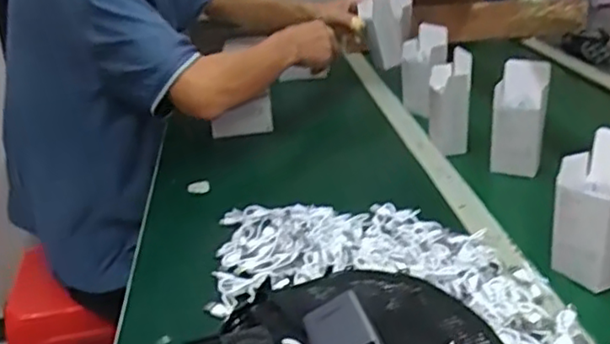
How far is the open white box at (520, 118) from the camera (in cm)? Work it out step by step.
Opposite edges: (525, 59), (511, 175)
Real size ≈ 16.6 cm
Size in pixels = √((525 - 511)² + (175 - 59)²) = 117 px
Focal length ≈ 650 px
Depth = focal length · real size / size in pixels = 650 · 16.6 / 117 = 92.2 cm
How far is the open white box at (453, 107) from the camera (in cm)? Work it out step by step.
Opposite edges: (456, 46), (450, 155)
Real size ≈ 17.1 cm
Size in pixels = √((456 - 450)² + (155 - 46)²) = 109 px
Depth = focal length · real size / size in pixels = 650 · 17.1 / 109 = 102.0 cm
